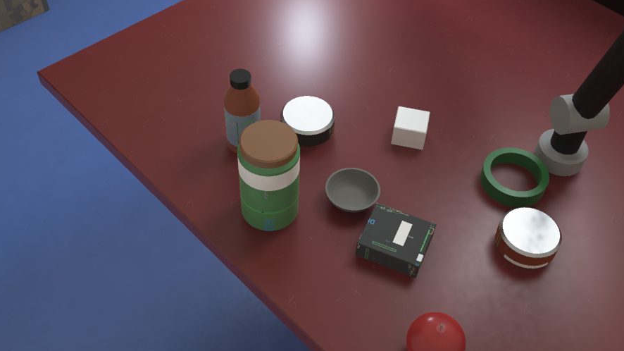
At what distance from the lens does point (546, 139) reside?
3.493ft

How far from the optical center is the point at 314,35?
49.72 inches

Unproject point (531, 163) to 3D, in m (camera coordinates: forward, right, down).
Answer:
(1.058, 0.333, -0.018)

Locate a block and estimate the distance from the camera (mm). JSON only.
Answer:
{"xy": [410, 127], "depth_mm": 1065}

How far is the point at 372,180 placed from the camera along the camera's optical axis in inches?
40.15

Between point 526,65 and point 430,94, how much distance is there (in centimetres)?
19.5

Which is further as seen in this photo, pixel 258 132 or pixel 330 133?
pixel 330 133

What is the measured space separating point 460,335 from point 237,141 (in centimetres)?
43.9

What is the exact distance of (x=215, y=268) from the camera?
170.1cm

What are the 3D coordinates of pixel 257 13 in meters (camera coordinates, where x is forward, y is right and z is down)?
(1.300, -0.102, -0.303)

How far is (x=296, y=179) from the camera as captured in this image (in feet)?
3.028

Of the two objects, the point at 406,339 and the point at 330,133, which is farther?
the point at 330,133

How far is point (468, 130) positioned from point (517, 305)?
318mm

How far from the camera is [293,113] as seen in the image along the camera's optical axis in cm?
108.4

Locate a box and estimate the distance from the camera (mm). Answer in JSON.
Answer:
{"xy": [395, 239], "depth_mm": 942}

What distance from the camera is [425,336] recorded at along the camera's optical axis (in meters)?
0.815

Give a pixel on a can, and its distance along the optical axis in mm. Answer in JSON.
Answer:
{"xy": [309, 120], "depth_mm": 1075}

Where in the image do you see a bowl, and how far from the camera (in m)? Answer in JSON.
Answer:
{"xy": [352, 189], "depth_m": 1.028}

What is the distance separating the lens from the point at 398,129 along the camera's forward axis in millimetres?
1067

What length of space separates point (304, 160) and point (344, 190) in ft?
0.281

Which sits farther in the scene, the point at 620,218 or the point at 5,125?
the point at 5,125
